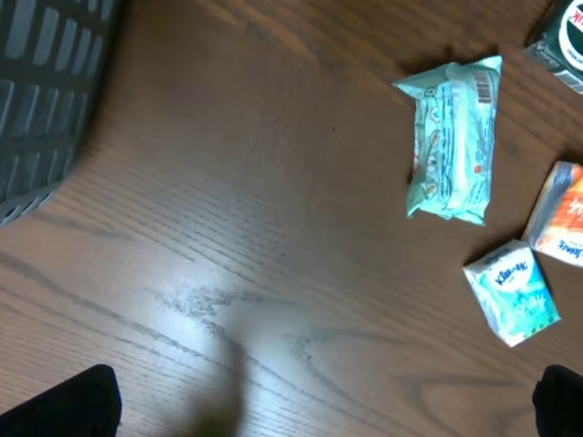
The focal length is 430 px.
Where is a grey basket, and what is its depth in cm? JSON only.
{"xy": [0, 58], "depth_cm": 16.9}
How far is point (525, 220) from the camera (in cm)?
36.2
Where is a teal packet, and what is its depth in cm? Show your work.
Location: (455, 90)
Edge pixels: (436, 214), (449, 63)
Size in pixels = sqrt((449 - 436)^2 + (214 - 63)^2) = 152 px
True size ≈ 10.8 cm
Depth = focal length * true size / size in pixels = 430 * 10.8 / 152 = 30.6 cm
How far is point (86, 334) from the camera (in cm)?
35.5
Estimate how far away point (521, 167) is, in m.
0.35
